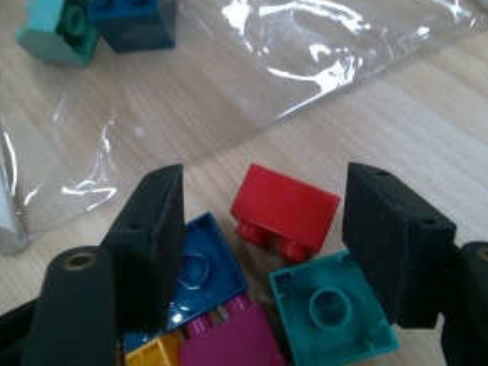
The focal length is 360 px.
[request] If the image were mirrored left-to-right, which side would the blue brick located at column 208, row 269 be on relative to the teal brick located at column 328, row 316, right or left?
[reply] right
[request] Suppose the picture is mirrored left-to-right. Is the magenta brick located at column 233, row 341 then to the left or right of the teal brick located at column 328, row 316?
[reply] right
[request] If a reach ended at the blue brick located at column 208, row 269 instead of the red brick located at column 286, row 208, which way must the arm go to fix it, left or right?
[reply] right
